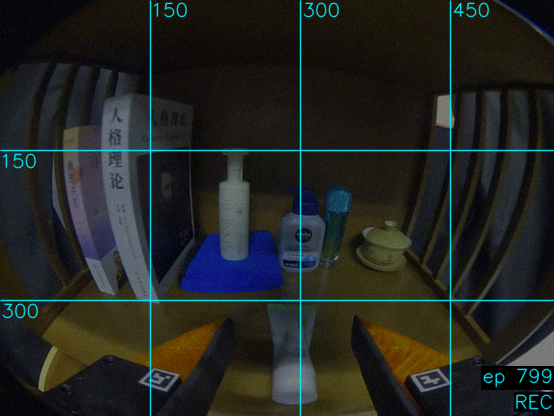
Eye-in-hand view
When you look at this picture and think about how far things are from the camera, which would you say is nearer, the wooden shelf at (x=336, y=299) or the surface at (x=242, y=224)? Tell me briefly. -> I'd say the wooden shelf at (x=336, y=299).
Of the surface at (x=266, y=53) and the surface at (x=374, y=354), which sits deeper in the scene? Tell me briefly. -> The surface at (x=266, y=53).
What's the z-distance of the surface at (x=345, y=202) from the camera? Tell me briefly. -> Looks like 31.6 cm.
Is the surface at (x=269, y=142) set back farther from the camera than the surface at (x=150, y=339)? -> Yes
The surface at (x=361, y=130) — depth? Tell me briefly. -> Its depth is about 37.7 cm.
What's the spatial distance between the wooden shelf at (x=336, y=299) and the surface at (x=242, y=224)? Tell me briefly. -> Somewhere around 17.5 cm.
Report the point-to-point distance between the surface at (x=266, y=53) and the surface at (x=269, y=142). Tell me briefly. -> Approximately 17.7 cm.
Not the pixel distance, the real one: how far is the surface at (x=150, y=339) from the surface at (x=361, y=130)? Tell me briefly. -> Somewhere around 46.3 cm.
